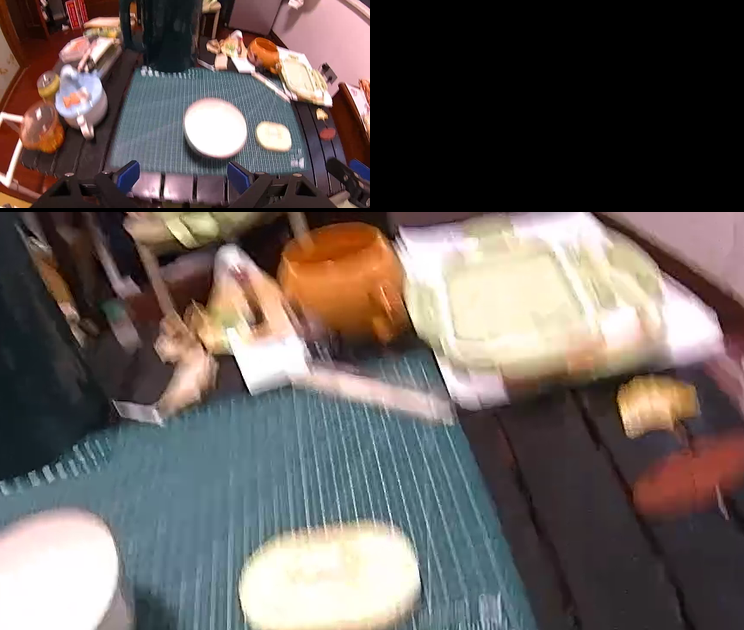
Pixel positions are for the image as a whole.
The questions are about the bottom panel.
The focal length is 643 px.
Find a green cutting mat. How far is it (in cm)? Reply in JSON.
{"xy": [291, 452], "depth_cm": 45.1}
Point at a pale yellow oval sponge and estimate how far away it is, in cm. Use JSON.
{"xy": [330, 579], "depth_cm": 34.0}
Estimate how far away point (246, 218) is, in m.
1.134
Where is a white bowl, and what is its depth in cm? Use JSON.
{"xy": [33, 591], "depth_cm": 33.3}
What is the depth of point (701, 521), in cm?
31.5
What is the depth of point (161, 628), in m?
0.366
